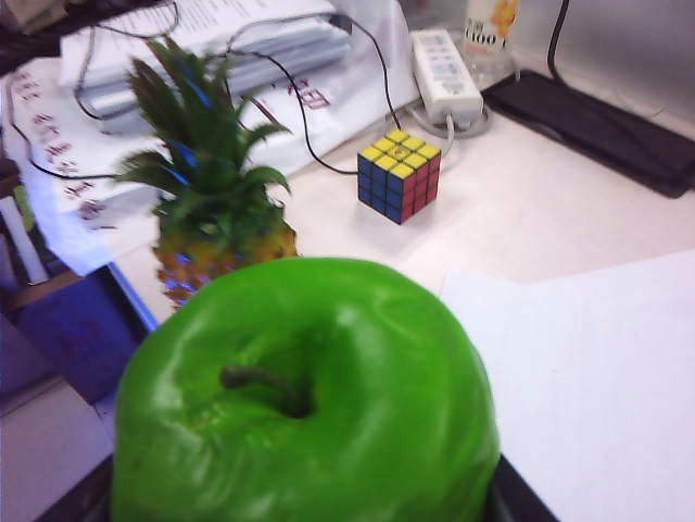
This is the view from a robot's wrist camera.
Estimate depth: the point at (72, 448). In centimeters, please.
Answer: About 118.4 cm
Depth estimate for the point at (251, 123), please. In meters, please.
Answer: About 0.552 m
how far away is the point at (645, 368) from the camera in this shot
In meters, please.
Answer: About 0.364 m
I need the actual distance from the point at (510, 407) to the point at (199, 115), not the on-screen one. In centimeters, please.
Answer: About 27.7 cm
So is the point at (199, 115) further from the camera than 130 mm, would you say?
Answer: Yes
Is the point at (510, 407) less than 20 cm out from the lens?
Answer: No
